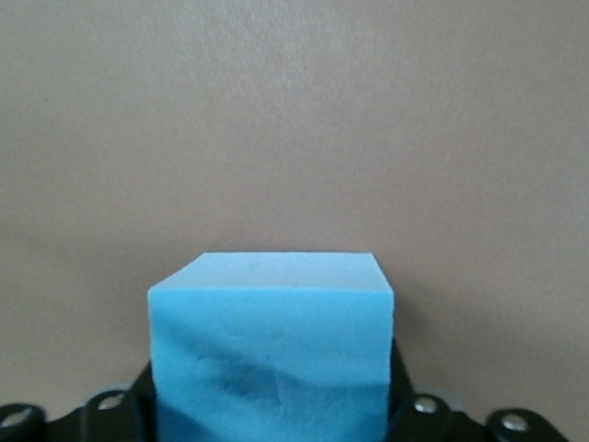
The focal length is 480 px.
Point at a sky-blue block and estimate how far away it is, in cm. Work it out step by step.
Position in the image: (273, 341)
Edges: (152, 365), (389, 365)
Span in pixels = 389 - 152 = 237 px
True span ~ 6.1 cm
Distance from the camera = focal length * true span / span in pixels = 480 * 6.1 / 237 = 12.4 cm
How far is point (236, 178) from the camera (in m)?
0.176
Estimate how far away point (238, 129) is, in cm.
17.5
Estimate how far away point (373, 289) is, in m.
0.121
